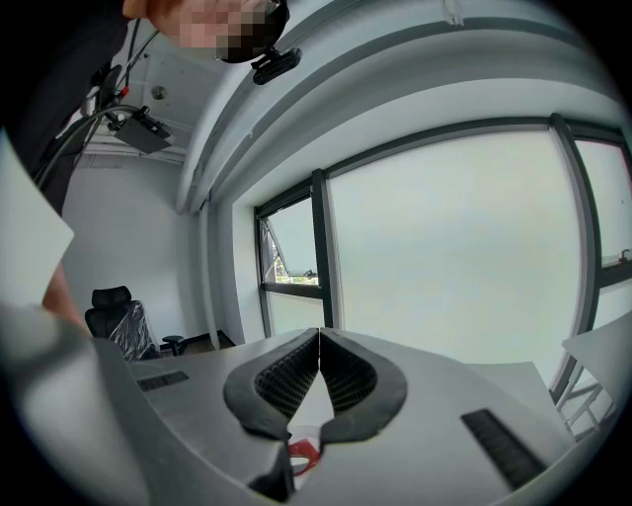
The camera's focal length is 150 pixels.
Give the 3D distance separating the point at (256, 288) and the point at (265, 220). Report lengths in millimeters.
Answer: ~733 mm
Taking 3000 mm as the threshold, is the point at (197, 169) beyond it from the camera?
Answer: No
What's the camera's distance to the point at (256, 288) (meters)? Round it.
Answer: ~1.50 m
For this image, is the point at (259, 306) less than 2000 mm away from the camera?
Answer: Yes
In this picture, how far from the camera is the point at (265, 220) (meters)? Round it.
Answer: ~1.56 m
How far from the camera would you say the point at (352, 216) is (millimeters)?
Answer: ~933 mm
